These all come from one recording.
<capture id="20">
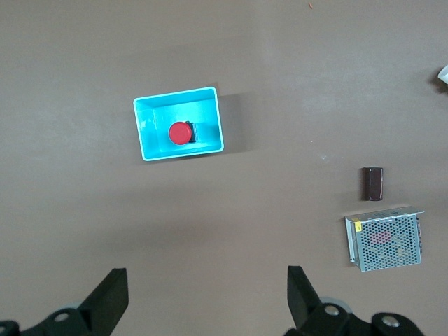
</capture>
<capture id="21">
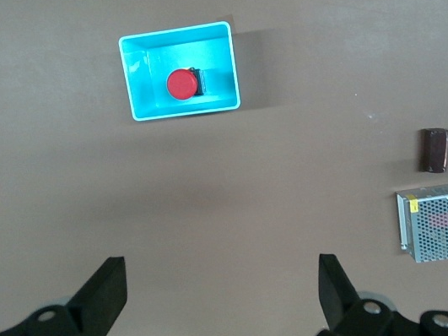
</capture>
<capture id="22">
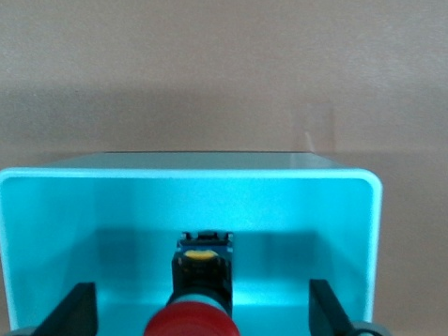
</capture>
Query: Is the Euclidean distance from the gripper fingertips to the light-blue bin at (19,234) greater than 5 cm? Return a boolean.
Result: true
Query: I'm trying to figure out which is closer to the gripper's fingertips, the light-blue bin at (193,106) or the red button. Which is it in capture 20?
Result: the red button
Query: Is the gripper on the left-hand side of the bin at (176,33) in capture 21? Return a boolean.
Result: false
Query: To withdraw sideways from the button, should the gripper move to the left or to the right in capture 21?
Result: right
